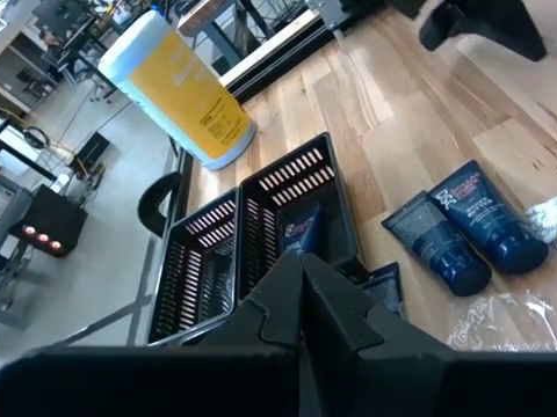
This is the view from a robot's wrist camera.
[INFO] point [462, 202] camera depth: 285mm.
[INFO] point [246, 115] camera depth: 574mm.
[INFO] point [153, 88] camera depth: 476mm.
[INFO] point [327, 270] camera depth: 91mm.
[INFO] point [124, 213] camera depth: 3129mm.
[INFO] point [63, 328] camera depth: 2609mm.
